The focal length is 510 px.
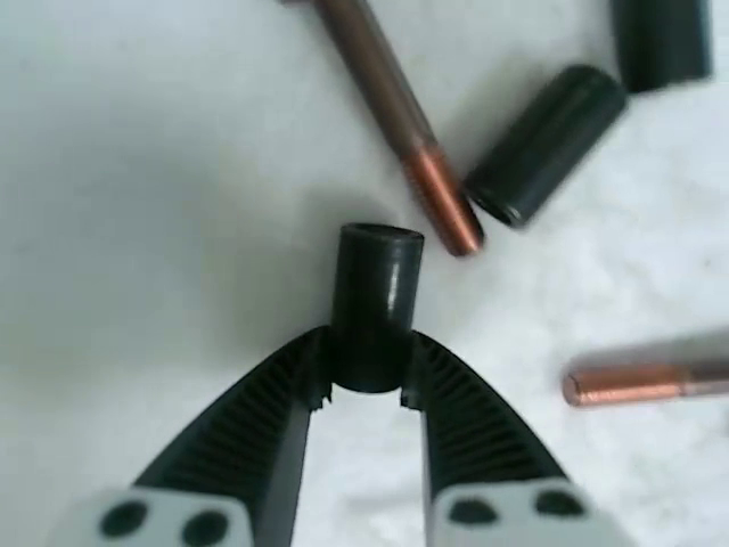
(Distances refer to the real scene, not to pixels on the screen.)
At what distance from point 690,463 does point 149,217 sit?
0.172 meters

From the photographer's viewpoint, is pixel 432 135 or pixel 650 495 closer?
pixel 432 135

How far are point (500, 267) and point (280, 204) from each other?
0.057 m

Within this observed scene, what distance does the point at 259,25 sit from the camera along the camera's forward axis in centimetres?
11.3

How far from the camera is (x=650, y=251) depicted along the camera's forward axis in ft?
0.462

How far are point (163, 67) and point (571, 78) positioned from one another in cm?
8.9

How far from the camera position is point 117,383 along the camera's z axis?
0.408 ft

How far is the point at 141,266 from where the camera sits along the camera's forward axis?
0.120 metres

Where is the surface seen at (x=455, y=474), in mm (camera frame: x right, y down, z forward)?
(13, 33, 86)

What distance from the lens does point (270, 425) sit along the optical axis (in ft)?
0.318

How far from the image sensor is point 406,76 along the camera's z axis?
114mm

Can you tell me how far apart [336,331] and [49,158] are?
7.3 centimetres

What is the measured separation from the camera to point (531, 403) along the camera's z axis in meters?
0.144

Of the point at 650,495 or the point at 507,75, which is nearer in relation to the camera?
the point at 507,75

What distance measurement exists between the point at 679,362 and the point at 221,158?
5.31 inches

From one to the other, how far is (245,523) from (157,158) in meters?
0.080

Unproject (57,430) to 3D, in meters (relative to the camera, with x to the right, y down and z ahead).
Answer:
(-0.077, 0.038, 0.124)

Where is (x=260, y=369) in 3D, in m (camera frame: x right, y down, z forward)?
(-0.025, 0.021, 0.112)

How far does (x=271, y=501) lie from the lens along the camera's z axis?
0.277 ft

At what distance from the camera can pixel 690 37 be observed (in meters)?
0.112

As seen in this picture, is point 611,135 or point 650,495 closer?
point 611,135
